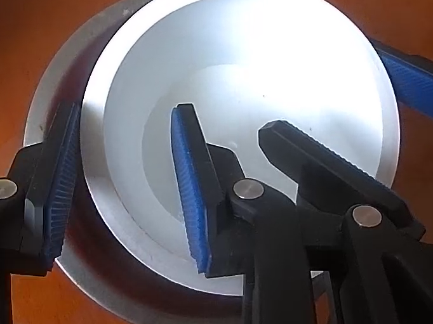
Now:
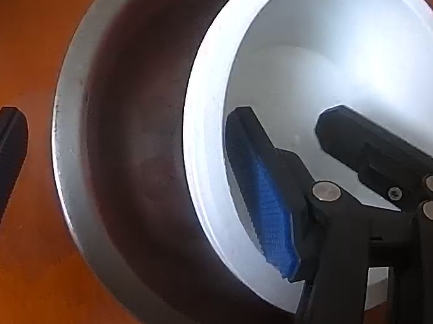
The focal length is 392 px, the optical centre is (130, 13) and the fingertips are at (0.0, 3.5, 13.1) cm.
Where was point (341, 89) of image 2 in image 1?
[282, 102]
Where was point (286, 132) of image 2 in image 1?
[228, 144]
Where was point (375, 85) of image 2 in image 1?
[313, 96]
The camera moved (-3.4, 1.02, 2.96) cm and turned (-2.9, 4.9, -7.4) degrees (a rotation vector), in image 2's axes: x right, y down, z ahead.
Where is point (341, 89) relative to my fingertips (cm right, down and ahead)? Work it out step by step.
Same point in image 1: (282, 102)
Lens distortion: too large to triangulate
Depth by eye ≈ 13.4 cm
Right of the camera ≈ 8.1 cm
Down from the camera ≈ 3.0 cm
From the fingertips = (right, down, depth) - fingertips = (8.1, 3.0, 13.4) - (0.0, 3.5, 13.1) = (8.1, -0.5, 0.3) cm
If I closed now, would that point be between the fingertips? no
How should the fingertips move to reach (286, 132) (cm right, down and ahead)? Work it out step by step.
Same point in image 1: (228, 144)
Lens distortion: significant, but it mostly cancels in the depth
Corrected for the turn = (228, 144) rotated by (2.9, -4.9, 7.4) degrees = (176, 129)
Shift in x = 176 - 286 = -110 px
Pixels from centre = 176 - 130 = 46 px
Depth = (focal length · move right - pixels from centre · move ahead) / shift = (392 · (-3.4) - 46 · 2.96) / (-110) = (-1332.8 - 136.16) / (-110) = -1468.96 / (-110) = 13.4 cm
Right of the camera ≈ 5.8 cm
Down from the camera ≈ 4.5 cm
From the fingertips = (right, down, depth) - fingertips = (5.8, 4.5, 13.4) - (0.0, 3.5, 13.1) = (5.8, 1.0, 0.3) cm
If I closed now, would that point be between the fingertips? no
